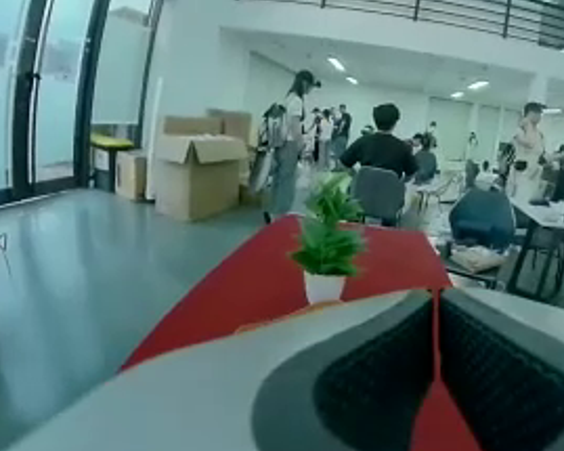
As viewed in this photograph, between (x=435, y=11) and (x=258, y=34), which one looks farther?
(x=258, y=34)

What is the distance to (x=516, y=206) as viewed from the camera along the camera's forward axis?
176.8cm

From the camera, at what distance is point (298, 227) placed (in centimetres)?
132.4

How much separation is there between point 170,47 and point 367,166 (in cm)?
325.9

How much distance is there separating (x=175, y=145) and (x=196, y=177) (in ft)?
1.139

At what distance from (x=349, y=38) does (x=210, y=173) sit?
2868 millimetres

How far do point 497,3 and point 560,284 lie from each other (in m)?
4.392

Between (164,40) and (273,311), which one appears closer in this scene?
(273,311)

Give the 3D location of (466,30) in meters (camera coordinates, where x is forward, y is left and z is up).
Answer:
(3.575, -2.577, 2.922)

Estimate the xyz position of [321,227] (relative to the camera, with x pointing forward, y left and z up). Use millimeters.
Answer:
(731, -86, -6)

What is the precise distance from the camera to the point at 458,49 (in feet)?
12.174

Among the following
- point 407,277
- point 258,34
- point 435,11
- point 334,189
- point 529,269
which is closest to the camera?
point 334,189

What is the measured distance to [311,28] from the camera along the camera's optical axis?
434.5cm

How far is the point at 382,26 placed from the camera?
3.987 m

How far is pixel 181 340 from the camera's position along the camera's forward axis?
0.695 meters

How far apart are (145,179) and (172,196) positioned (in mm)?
577

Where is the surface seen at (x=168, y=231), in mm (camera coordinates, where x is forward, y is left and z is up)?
(3114, 1018, -76)

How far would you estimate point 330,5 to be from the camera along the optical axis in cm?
425.1

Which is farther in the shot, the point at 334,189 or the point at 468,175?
the point at 468,175

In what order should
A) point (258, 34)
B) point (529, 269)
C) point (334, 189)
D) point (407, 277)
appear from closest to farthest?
point (334, 189), point (407, 277), point (529, 269), point (258, 34)

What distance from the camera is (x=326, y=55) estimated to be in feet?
17.781

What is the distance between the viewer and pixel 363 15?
4034mm

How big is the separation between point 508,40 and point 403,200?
12.018 feet
